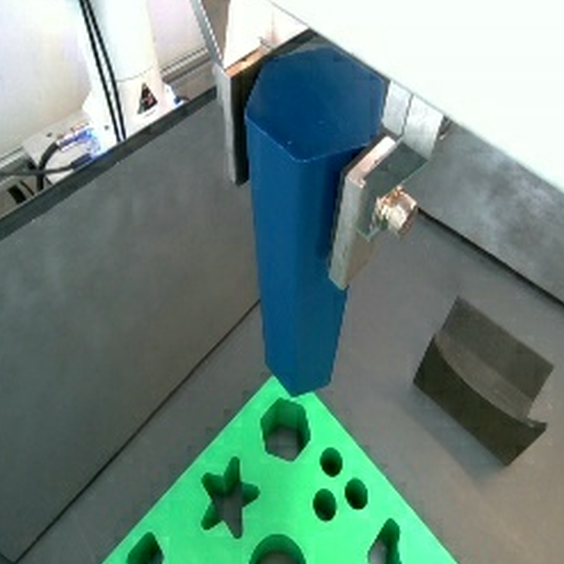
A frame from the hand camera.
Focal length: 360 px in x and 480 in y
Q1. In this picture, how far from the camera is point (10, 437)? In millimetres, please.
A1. 343 millimetres, roughly.

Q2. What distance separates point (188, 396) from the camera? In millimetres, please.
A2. Looks like 441 millimetres.

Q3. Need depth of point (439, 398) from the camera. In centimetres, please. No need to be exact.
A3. Roughly 44 centimetres.

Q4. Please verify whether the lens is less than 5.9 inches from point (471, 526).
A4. no

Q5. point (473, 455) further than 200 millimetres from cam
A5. yes

